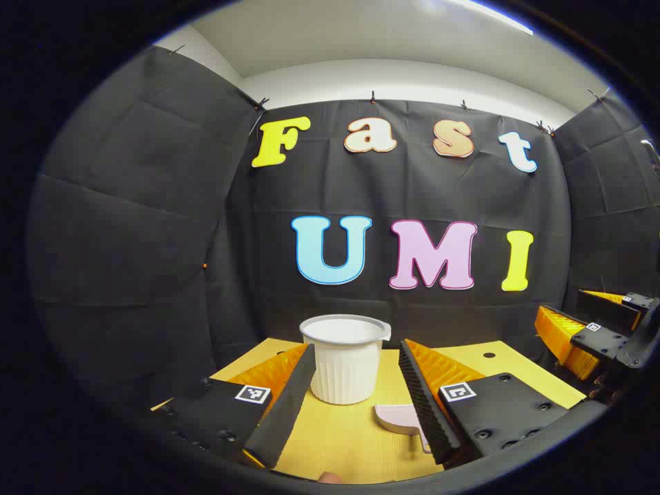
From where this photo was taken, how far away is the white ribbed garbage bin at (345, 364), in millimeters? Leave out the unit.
445
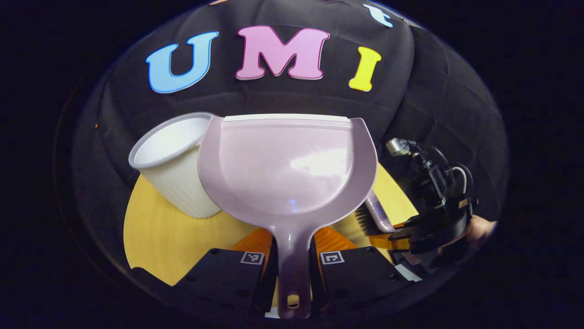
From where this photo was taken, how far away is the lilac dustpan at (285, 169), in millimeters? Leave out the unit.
155
